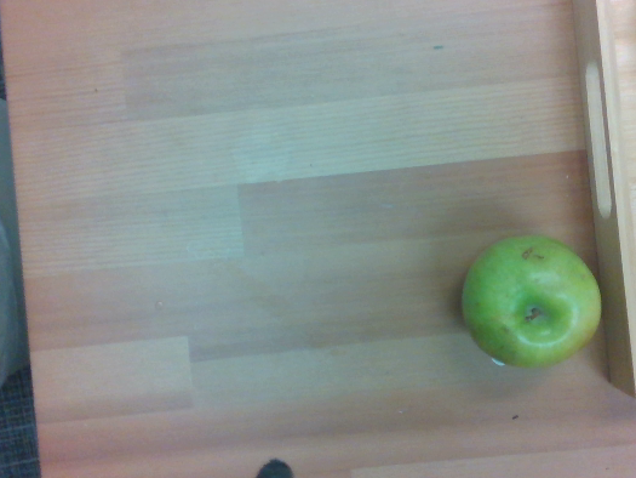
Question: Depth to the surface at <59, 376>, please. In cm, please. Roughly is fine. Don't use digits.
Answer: Forty-four centimetres.

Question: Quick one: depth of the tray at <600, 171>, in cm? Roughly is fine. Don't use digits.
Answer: Forty-two centimetres.

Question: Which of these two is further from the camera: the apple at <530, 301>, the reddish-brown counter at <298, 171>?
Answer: The reddish-brown counter.

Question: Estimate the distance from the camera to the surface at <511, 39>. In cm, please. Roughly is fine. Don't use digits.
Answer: Forty-three centimetres.

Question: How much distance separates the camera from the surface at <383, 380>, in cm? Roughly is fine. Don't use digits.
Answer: Forty-four centimetres.

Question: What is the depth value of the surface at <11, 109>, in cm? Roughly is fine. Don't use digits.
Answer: Forty-four centimetres.

